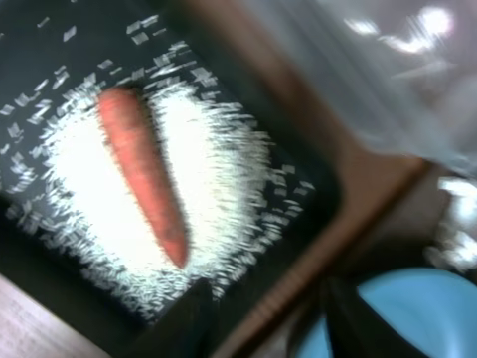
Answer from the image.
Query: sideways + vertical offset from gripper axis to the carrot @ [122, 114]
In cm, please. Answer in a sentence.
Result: Aligning the claw with the carrot in the gripper frame takes 9.0 cm to the left and 2.0 cm up.
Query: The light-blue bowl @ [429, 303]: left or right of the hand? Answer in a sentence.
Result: Relative to the gripper, the light-blue bowl @ [429, 303] is on the right.
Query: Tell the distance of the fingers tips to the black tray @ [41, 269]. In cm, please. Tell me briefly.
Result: Distance from the fingertips to the black tray: 18.5 cm.
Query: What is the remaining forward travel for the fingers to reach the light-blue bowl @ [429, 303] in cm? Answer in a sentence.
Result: Measured along the approach axis, the fingertips are short of the light-blue bowl @ [429, 303] by 13.9 cm.
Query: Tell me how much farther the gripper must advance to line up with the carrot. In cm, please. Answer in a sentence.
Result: Measured along the approach axis, the fingertips are short of the carrot by 13.0 cm.
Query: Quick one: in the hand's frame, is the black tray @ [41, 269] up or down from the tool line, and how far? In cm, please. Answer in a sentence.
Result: The TCP, moving up or down in the gripper's own frame to center on the black tray @ [41, 269], needs to go 7.2 cm down.
